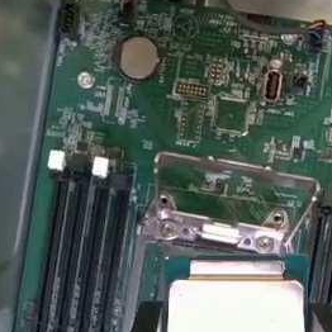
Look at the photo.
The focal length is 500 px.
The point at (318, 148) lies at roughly 23.6 cm from the camera.
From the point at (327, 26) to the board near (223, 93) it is 6.0 cm.
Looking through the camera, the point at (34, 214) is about 24.8 cm away.
